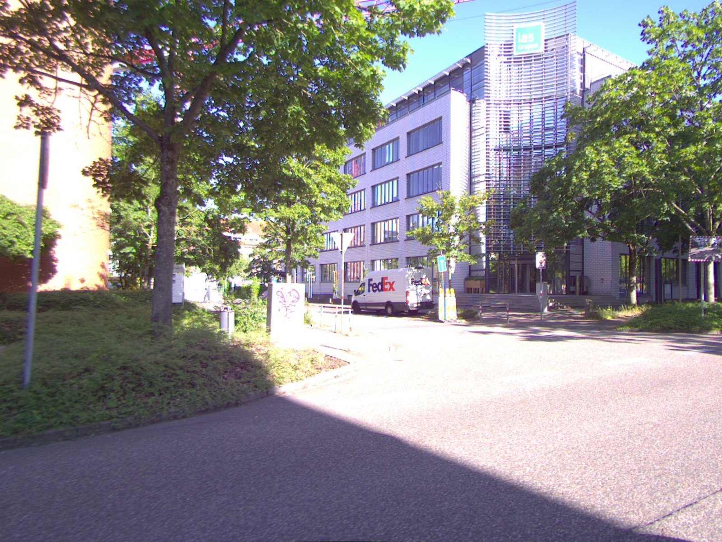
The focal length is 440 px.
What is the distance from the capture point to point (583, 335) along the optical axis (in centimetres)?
1331

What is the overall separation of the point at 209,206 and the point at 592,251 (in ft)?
86.8

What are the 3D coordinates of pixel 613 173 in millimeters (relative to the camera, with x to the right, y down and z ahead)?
(10305, -3830, 18463)

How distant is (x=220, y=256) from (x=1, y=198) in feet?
38.2

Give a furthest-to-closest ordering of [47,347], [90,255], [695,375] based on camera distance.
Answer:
[90,255], [695,375], [47,347]

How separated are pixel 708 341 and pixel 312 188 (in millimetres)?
12861

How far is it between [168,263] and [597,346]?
9807mm

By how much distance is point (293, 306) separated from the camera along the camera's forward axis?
9731 millimetres

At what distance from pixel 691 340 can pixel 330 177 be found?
540 inches

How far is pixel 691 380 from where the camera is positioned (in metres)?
6.97

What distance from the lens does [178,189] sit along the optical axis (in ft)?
36.1

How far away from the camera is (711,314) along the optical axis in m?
17.5

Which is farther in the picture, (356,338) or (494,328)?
(494,328)

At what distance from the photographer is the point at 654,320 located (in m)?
16.9

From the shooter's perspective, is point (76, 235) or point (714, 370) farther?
point (76, 235)

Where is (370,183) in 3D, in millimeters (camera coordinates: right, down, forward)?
(901, -8270, 43991)

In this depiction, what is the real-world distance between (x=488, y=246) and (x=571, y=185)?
22487 millimetres

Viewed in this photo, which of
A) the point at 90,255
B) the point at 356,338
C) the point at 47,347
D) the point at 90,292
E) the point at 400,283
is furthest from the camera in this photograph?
the point at 400,283

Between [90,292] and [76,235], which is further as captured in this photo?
[76,235]

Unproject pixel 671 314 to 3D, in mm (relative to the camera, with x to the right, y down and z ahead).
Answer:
(11666, 1560, 17001)

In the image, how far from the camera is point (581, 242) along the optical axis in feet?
109

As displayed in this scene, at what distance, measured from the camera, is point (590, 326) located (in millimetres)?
17004

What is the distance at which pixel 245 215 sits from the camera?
17333mm
